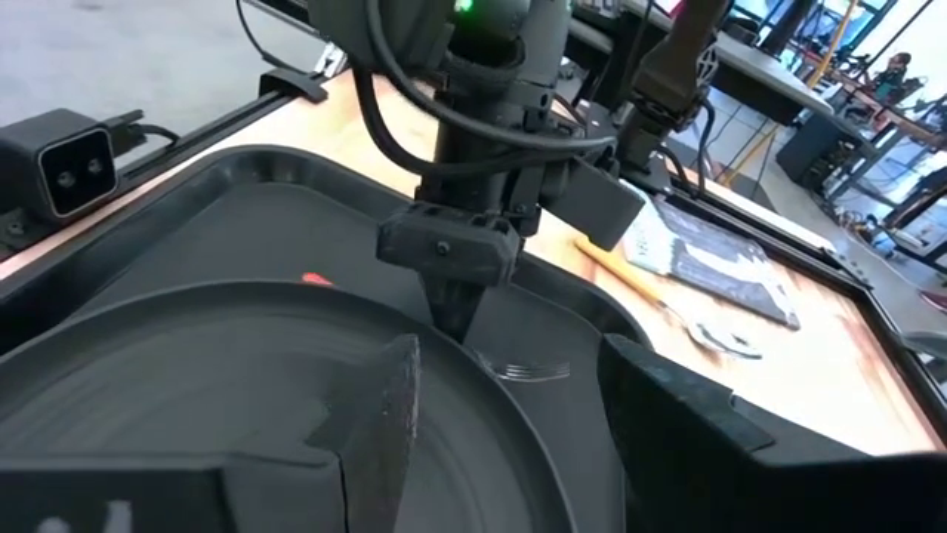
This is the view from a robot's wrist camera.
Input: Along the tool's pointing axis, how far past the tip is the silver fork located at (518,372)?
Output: about 18.1 cm
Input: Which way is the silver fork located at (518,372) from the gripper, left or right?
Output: right
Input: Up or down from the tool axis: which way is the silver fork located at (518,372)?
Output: down
